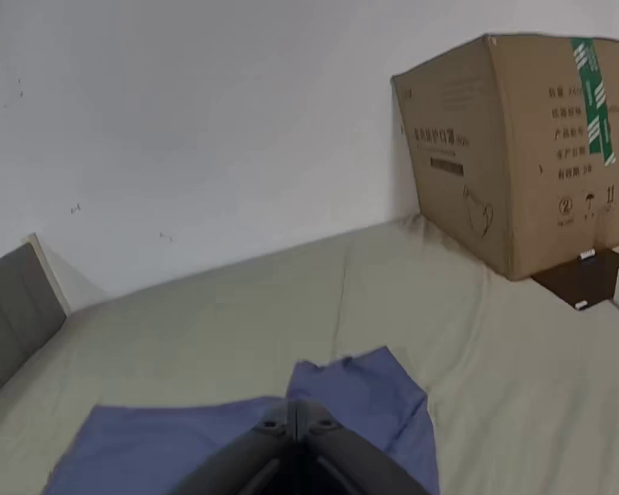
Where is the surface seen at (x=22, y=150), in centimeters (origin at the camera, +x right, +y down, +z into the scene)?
(-115.1, -41.7, 100.1)

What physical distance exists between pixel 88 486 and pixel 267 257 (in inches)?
34.83

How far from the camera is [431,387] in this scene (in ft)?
1.477

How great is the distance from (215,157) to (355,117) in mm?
491

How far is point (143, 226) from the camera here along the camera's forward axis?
1150 millimetres

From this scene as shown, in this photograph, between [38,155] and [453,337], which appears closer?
[453,337]

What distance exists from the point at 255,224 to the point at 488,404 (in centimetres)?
95.0

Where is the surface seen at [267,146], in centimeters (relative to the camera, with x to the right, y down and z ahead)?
(-13.9, -34.1, 109.7)

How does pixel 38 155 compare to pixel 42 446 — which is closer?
pixel 42 446

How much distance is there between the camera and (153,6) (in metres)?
0.895

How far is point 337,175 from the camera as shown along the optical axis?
1.147 m

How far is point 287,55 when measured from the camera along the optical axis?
1001 millimetres

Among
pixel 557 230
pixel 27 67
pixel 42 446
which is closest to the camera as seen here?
pixel 42 446

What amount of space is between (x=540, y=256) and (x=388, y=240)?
478mm

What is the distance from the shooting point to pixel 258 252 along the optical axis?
1.211m

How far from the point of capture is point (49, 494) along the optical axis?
13.41 inches

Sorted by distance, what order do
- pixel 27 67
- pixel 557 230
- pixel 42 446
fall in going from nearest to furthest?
pixel 42 446 → pixel 557 230 → pixel 27 67

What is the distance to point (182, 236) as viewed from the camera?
117.3cm

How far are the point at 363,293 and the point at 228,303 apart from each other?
1.205 ft

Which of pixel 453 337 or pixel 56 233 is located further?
pixel 56 233

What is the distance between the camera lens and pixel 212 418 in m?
0.484

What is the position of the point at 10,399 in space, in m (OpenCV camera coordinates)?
(-0.840, 0.418, 0.630)

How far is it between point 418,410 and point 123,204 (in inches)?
45.60
